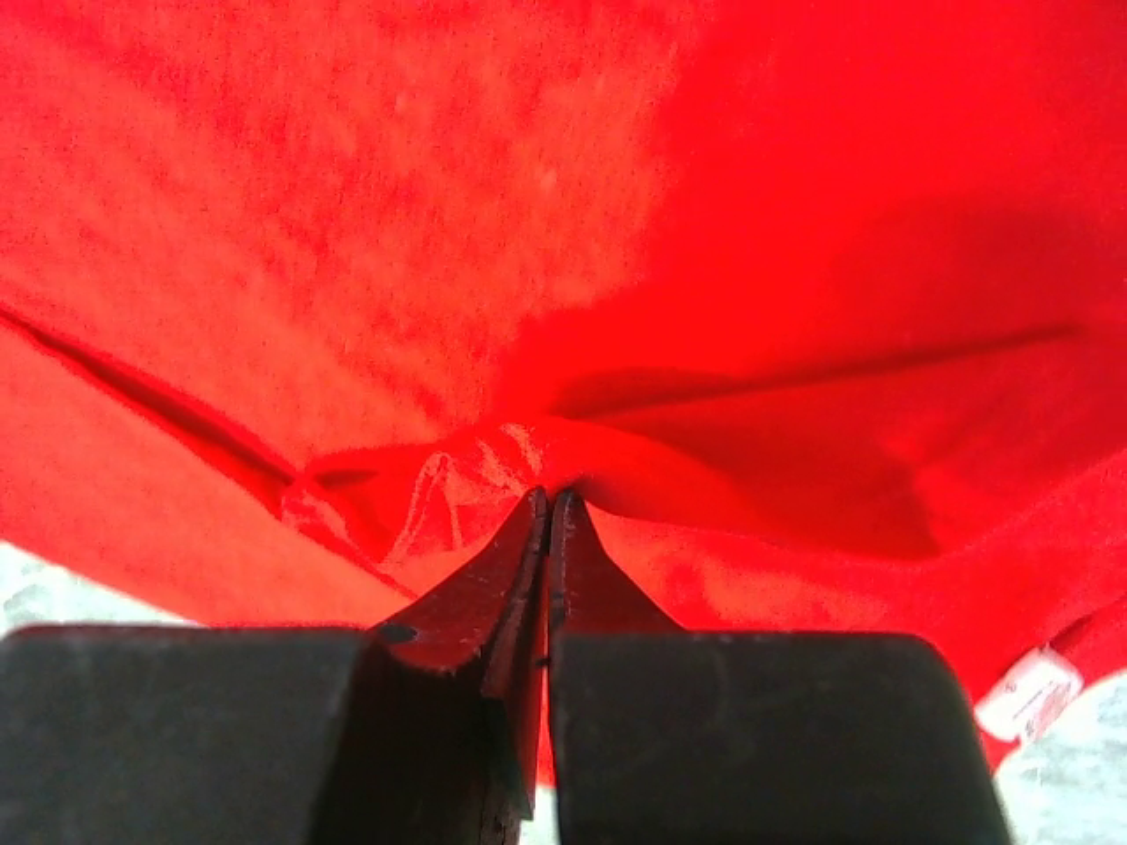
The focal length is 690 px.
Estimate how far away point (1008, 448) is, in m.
0.164
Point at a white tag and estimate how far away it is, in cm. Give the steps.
Pixel: (1043, 682)
Endpoints: (994, 735), (1065, 660)
Size in pixels = √((1065 − 994)² + (735 − 660)²) = 103 px
True size ≈ 2.9 cm
Distance = focal length × true size / size in pixels = 690 × 2.9 / 103 = 19.4 cm
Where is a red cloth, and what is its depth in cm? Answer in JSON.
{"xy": [765, 271], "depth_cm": 15.9}
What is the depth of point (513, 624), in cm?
8.0
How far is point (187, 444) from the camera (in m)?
0.222
